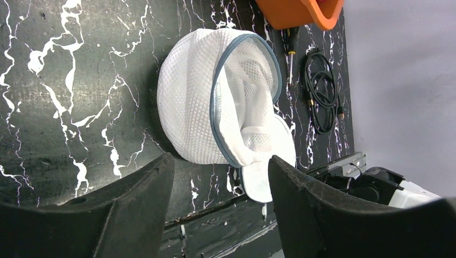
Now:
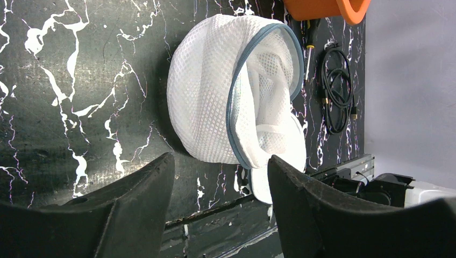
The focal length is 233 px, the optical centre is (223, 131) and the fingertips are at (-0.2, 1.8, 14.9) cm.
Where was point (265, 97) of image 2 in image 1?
[250, 101]
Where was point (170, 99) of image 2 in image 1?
[160, 107]
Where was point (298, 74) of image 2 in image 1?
[276, 77]
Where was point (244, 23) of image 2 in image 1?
[220, 35]
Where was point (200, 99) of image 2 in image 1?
[187, 105]
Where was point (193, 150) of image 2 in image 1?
[185, 152]
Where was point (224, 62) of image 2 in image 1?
[205, 70]
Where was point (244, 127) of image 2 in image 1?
[228, 127]
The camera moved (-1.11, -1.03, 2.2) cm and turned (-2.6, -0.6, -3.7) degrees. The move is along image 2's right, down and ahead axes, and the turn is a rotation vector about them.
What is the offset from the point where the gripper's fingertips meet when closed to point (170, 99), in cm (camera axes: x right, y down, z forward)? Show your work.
In image 1: (160, 107)
Lens distortion: small
Corrected for the turn = (160, 107) rotated by (2.6, 0.6, 3.7) degrees = (164, 92)
Parallax in y = 92 − 99 = -7 px, too small to triangulate
Estimated depth ≈ 23.0 cm
Right of the camera = (x − centre x) × depth ÷ focal length = (170 − 223) × 23.0 ÷ 233 = -5.2 cm
Down from the camera = (y − centre y) × depth ÷ focal length = (99 − 131) × 23.0 ÷ 233 = -3.2 cm
Offset = (right, down, depth) − fingertips = (-5.2, -3.2, 23.0) − (-0.2, 1.8, 14.9) = (-5.0, -5.0, 8.1) cm
Is that point where the fingertips would close? no
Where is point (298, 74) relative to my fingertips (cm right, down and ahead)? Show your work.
In image 1: (276, 77)
Lens distortion: small
Corrected for the turn = (276, 77) rotated by (2.6, 0.6, 3.7) degrees = (283, 69)
Parallax in x = 283 − 298 = -15 px
Pixels from centre = 283 − 223 = 60 px
Depth = (focal length × move right − pixels from centre × move ahead) ÷ parallax = (233 × (-1.11) − 60 × 2.2) ÷ (-15) = (-258.63 − 132) ÷ (-15) = -390.63 ÷ (-15) = 26.0 cm
Right of the camera = (x − centre x) × depth ÷ focal length = (298 − 223) × 26.0 ÷ 233 = 8.4 cm
Down from the camera = (y − centre y) × depth ÷ focal length = (74 − 131) × 26.0 ÷ 233 = -6.4 cm
Offset = (right, down, depth) − fingertips = (8.4, -6.4, 26.0) − (-0.2, 1.8, 14.9) = (8.6, -8.2, 11.1) cm
Is that point where the fingertips would close? no
